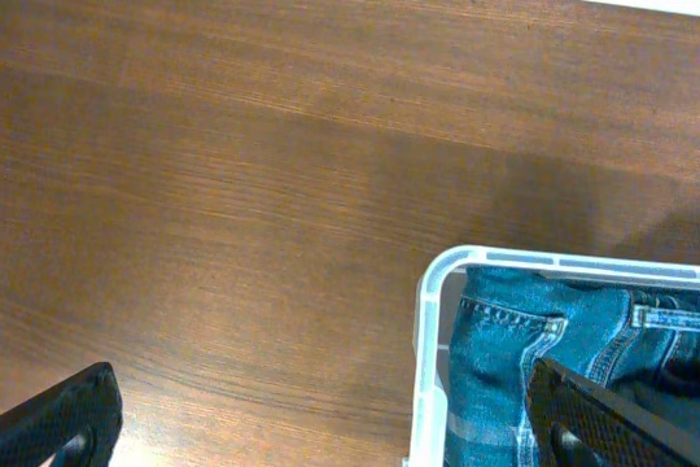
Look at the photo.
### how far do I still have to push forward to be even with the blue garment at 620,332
5.4 inches

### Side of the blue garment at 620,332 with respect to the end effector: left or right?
right

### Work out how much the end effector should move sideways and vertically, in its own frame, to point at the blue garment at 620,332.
7.3 inches to the right, 3.9 inches down

